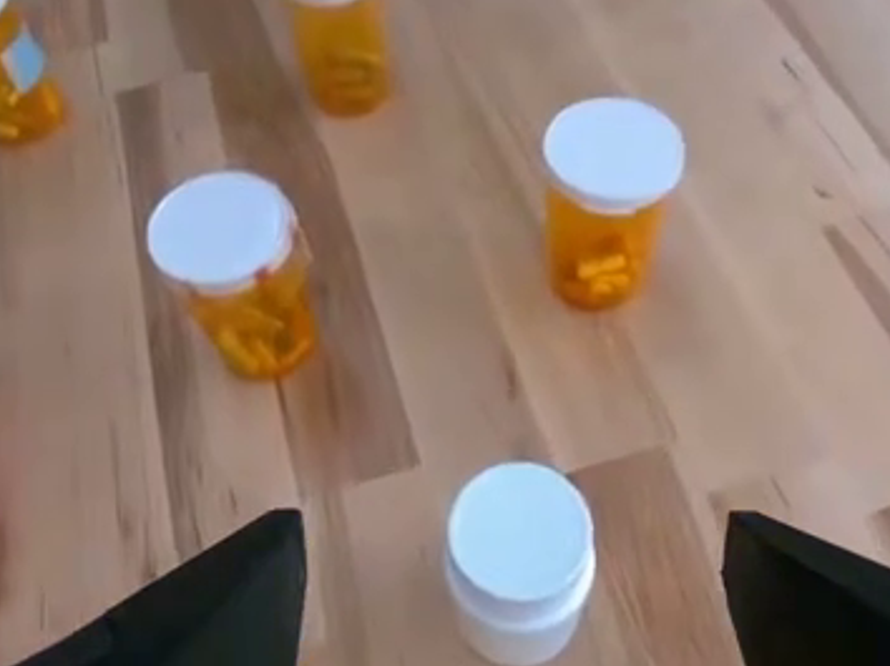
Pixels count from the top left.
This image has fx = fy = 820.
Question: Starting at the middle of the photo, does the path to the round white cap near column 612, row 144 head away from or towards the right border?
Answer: towards

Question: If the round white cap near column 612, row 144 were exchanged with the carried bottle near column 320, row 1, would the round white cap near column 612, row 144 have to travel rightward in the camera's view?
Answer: no

